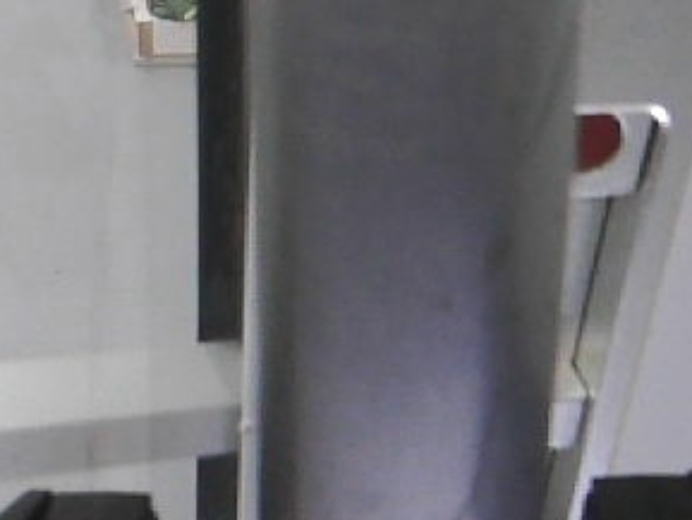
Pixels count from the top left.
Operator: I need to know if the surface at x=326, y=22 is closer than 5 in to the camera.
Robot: Yes.
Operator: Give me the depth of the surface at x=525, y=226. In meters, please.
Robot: 0.096 m.
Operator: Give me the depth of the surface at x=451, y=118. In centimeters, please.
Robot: 9.0 cm.
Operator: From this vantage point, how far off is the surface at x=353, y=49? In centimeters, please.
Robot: 8.8 cm.
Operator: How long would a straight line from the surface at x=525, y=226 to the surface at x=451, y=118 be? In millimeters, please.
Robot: 12 mm.
